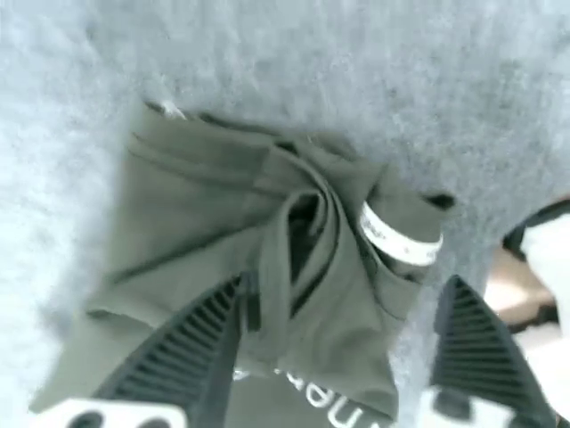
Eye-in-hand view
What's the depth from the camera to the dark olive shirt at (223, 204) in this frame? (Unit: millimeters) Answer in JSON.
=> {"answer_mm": 173}
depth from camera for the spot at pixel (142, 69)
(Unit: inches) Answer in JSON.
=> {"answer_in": 6.9}
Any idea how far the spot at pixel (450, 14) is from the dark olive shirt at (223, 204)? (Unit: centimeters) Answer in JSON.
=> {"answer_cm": 12.1}
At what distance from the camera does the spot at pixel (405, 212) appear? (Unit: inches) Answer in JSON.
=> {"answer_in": 6.1}
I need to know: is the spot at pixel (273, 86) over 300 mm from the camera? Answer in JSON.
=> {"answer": false}
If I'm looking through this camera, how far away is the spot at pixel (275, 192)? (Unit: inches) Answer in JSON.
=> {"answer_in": 6.6}
